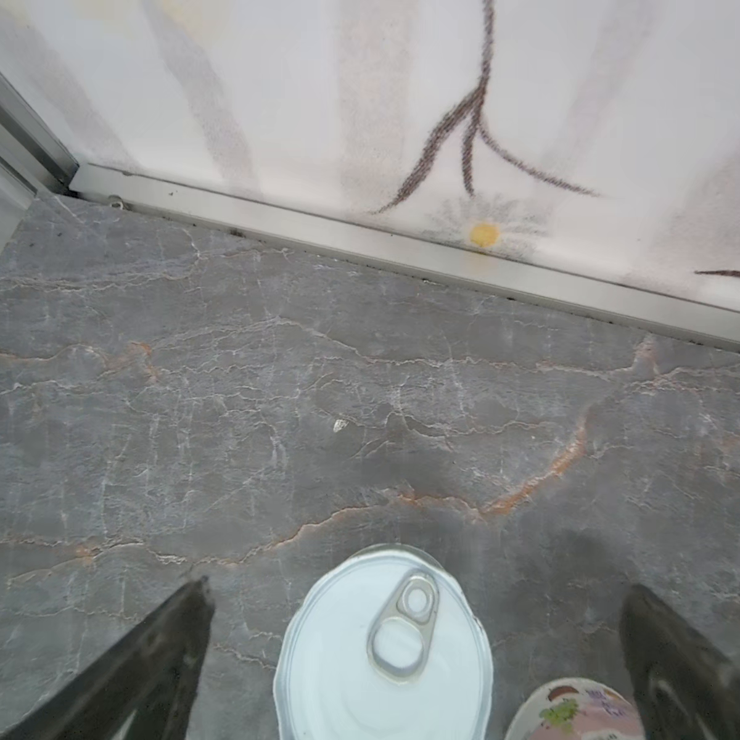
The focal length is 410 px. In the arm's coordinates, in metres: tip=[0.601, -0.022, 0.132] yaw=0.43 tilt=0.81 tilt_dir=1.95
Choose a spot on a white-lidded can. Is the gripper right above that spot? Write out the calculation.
White-lidded can: pixel (383, 647)
Going straight down, the gripper lands at: (399, 573)
Error right in the image ~ -0.006 m
Error up in the image ~ -0.022 m
Image right, in the arm's axes = (cos(yaw), sin(yaw)) = (cos(0.43), sin(0.43)) = (0.909, 0.417)
Image up, in the arm's axes = (-sin(yaw), cos(yaw)) = (-0.417, 0.909)
Move = error right * image right + error up * image up = -0.006 * (0.909, 0.417) + (-0.022) * (-0.417, 0.909) = (0.004, -0.022) m
New position = tip + move = (0.601, -0.022) + (0.004, -0.022) = (0.605, -0.044) m
Distance to move = sqrt(0.004**2 + (-0.022)**2) = 0.022 m
Lined up (within 0.02 m)? 0.022 >= 0.02, so no
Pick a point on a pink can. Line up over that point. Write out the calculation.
Pink can: pixel (577, 711)
Going straight down, the gripper lands at: (399, 573)
Error right in the image ~ 0.074 m
Error up in the image ~ -0.052 m
Image right, in the arm's axes = (cos(yaw), sin(yaw)) = (cos(0.43), sin(0.43)) = (0.909, 0.417)
Image up, in the arm's axes = (-sin(yaw), cos(yaw)) = (-0.417, 0.909)
Move = error right * image right + error up * image up = 0.074 * (0.909, 0.417) + (-0.052) * (-0.417, 0.909) = (0.089, -0.016) m
New position = tip + move = (0.601, -0.022) + (0.089, -0.016) = (0.690, -0.038) m
Distance to move = sqrt(0.089**2 + (-0.016)**2) = 0.090 m
Lined up to begin with (within 0.02 m)? 0.090 >= 0.02, so no
